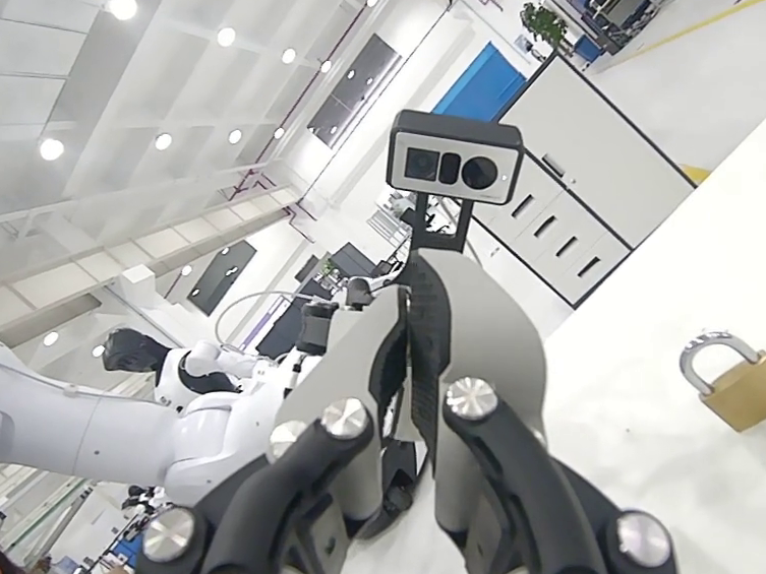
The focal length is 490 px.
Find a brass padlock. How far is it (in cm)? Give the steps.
Location: (757, 386)
Edges: (711, 409), (760, 351)
Size in pixels = sqrt((760 - 711)^2 + (409 - 351)^2) = 76 px
True size ≈ 4.0 cm
Distance = focal length * true size / size in pixels = 490 * 4.0 / 76 = 25.8 cm
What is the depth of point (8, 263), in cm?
481.0
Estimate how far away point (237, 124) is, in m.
6.364
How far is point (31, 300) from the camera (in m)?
4.798
